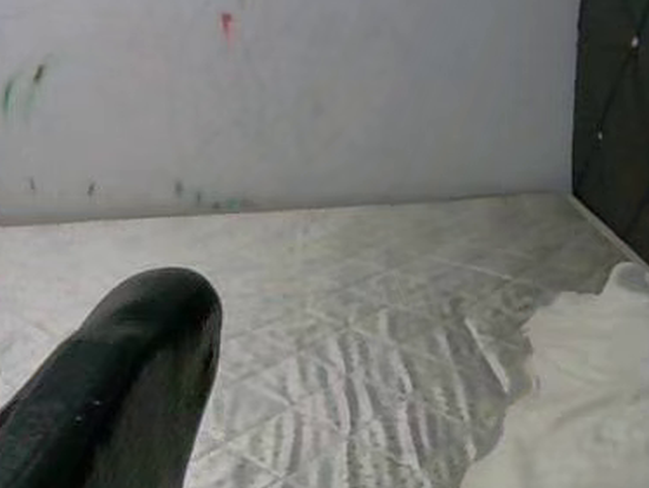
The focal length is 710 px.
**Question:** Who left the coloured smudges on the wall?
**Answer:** The photo can't tell us that.

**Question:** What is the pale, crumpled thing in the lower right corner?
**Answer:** A piece of whitish cloth

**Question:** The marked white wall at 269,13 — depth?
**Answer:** The estimated depth of the marked white wall at 269,13 from the camera is 1.388 metres.

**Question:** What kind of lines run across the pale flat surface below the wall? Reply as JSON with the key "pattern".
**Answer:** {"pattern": "crisscrossing diagonal lines with wavy ripples"}

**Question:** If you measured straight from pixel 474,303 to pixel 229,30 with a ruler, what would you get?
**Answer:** The estimated distance from pixel 229,30 to pixel 474,303 is 0.739 metres.

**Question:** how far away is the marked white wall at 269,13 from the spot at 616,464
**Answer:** The segment joining the spot at 616,464 and the marked white wall at 269,13 has a length of 1.134 metres.

